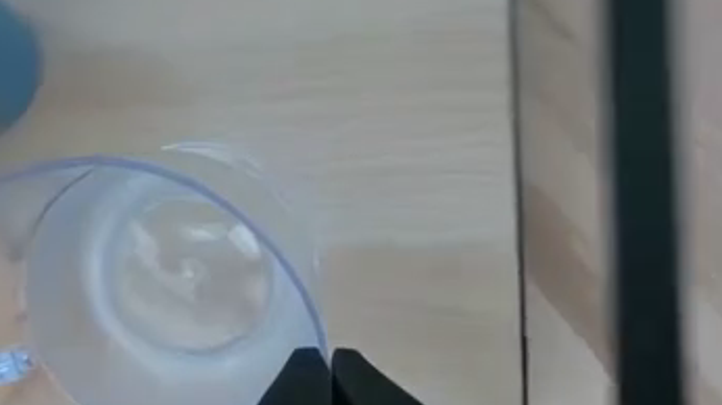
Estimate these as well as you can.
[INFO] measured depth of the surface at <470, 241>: 23.9 centimetres.
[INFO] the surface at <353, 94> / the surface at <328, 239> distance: 5.2 centimetres.
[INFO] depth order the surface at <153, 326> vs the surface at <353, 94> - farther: The surface at <353, 94>.
